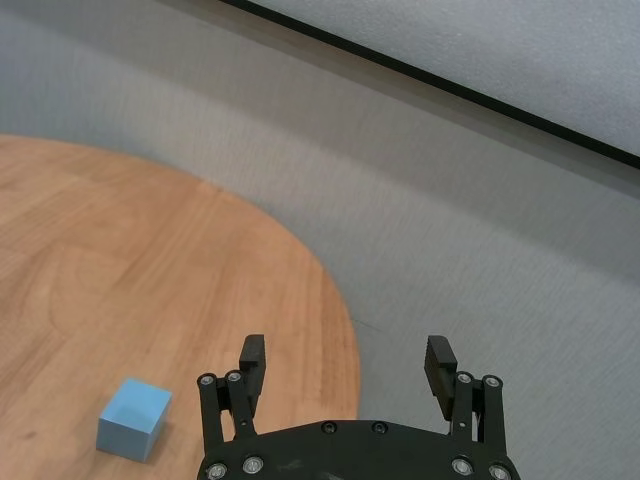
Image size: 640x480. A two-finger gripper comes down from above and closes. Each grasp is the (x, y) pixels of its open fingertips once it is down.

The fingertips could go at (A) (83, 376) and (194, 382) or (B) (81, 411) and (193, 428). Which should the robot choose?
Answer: B

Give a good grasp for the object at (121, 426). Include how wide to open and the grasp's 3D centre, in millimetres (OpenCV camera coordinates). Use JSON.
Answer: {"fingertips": [[92, 415], [176, 440]], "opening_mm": 54, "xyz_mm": [-115, 116, 243]}

